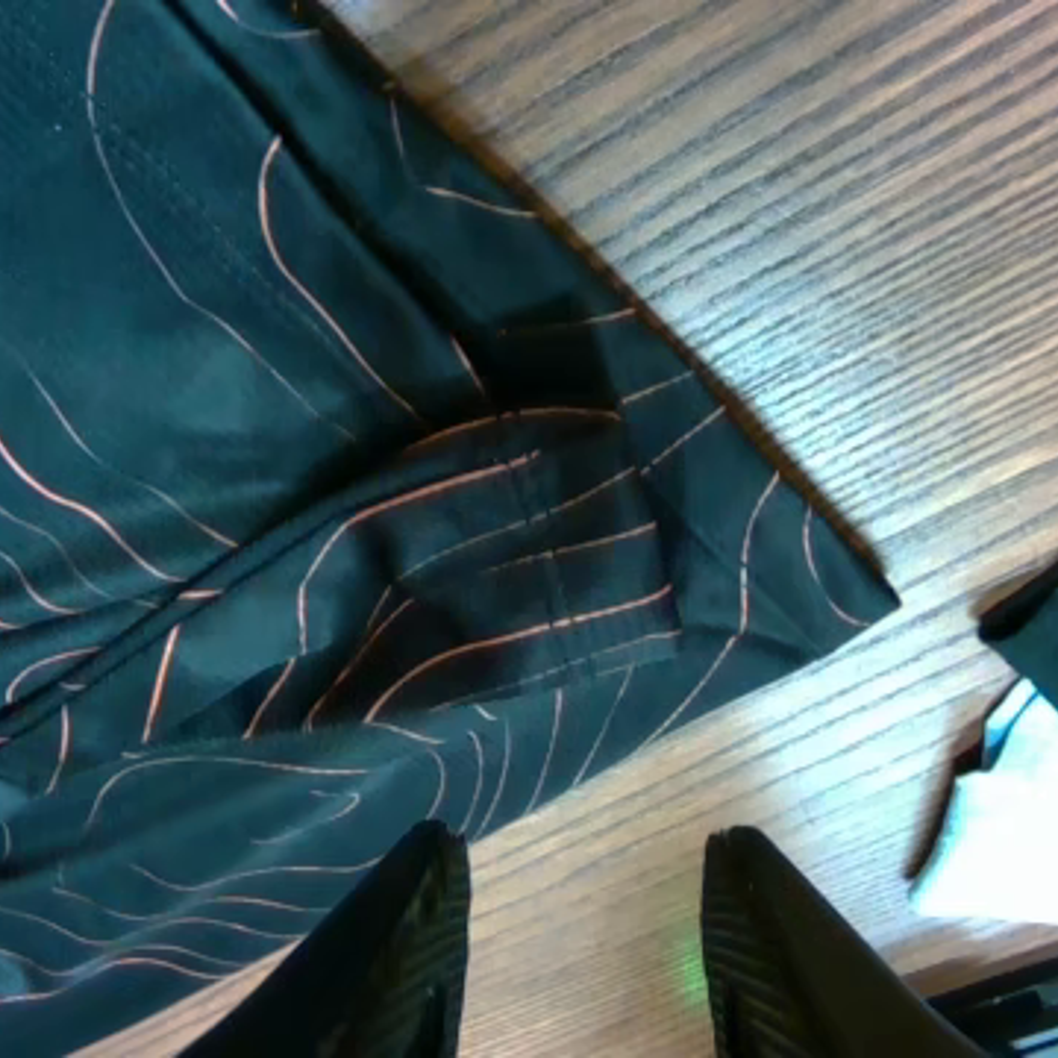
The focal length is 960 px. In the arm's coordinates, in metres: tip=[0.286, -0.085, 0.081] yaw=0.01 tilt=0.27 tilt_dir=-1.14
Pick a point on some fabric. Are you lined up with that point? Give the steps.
Fabric: pixel (201, 548)
Where the gripper would land: (531, 445)
Error right in the image: about -0.059 m
Error up in the image: about -0.021 m
Image right, in the arm's axes = (cos(yaw), sin(yaw)) = (cos(0.01), sin(0.01)) = (1.000, 0.010)
Image up, in the arm's axes = (-sin(yaw), cos(yaw)) = (-0.010, 1.000)
Move = error right * image right + error up * image up = -0.059 * (1.000, 0.010) + (-0.021) * (-0.010, 1.000) = (-0.059, -0.022) m
New position = tip + move = (0.286, -0.085) + (-0.059, -0.022) = (0.227, -0.107) m
Distance to move = sqrt((-0.059)^2 + (-0.022)^2) = 0.063 m
Lined up (within 0.02 m)? 0.063 >= 0.02, so no
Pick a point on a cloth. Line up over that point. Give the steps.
Cloth: pixel (1050, 818)
Where the gripper would land: (531, 445)
Error right in the image: about 0.128 m
Error up in the image: about -0.122 m
Image right, in the arm's axes = (cos(yaw), sin(yaw)) = (cos(0.01), sin(0.01)) = (1.000, 0.010)
Image up, in the arm's axes = (-sin(yaw), cos(yaw)) = (-0.010, 1.000)
Move = error right * image right + error up * image up = 0.128 * (1.000, 0.010) + (-0.122) * (-0.010, 1.000) = (0.129, -0.121) m
New position = tip + move = (0.286, -0.085) + (0.129, -0.121) = (0.415, -0.206) m
Distance to move = sqrt(0.129^2 + (-0.121)^2) = 0.177 m
Lined up already (within 0.02 m)? 0.177 >= 0.02, so no
